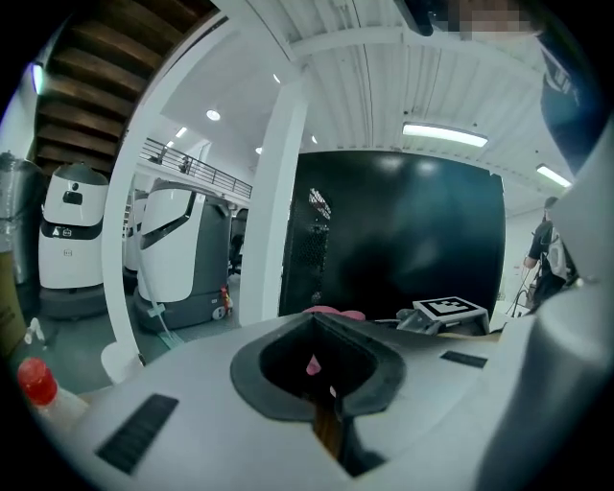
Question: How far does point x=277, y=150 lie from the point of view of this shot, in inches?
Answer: 39.3 in

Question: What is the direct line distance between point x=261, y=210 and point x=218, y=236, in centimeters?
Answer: 43.0 cm

